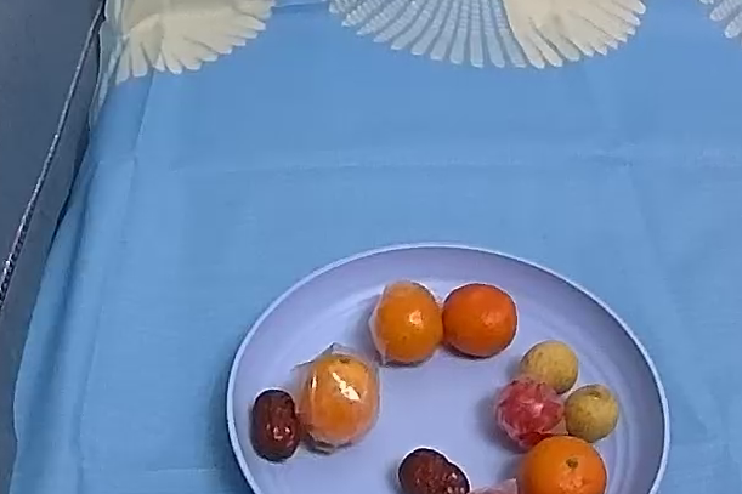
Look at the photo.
Query: How must the wrapped orange seen at column 340, row 397 translate in the camera frame (left/right, up/down, forward/back) to arrive where the lilac plate seen at column 633, row 364 is?
[a] right: 14.2 cm, then up: 1.5 cm, then forward: 1.6 cm [b] left: 14.2 cm, then up: 1.5 cm, then forward: 1.6 cm
Result: a
Query: Relative to the dark date, is the lilac plate seen at column 633, row 364 on the left or the right in the image?
[a] left [b] right
Result: b
Query: From this view, does the wrapped orange seen at column 340, row 397 appear narrower than 5.6 cm?
[a] No [b] Yes
Result: b
